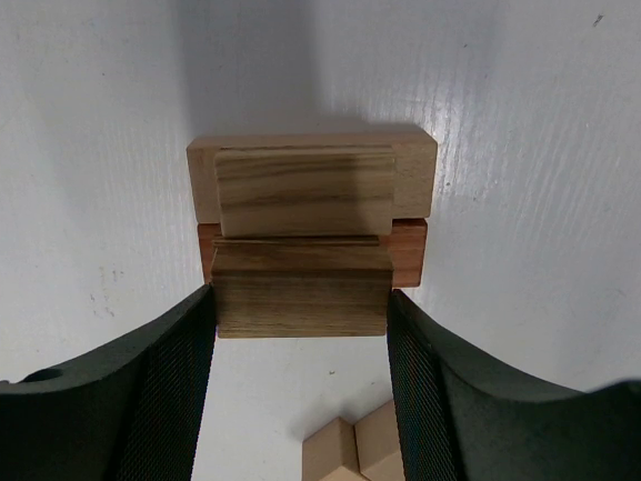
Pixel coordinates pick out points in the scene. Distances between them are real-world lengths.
- Measure the point at (481, 264) to the point at (486, 143), straight line.
- Around 0.055 m.
- how far away is the point at (481, 264) from the camera in this shot
- 0.191 m from the camera.
- what is distance of the point at (514, 219) to the camera
- 0.181 m from the camera.
- When you look at this picture and think about how far things are from the camera, which would you say is nearer, the point at (486, 143) or the point at (146, 340)?
- the point at (146, 340)
- closest to cam between the point at (447, 254) and the point at (218, 413)?
- The point at (447, 254), it seems.
- Estimate how far from the lens the point at (218, 112) is.
- About 0.157 m.
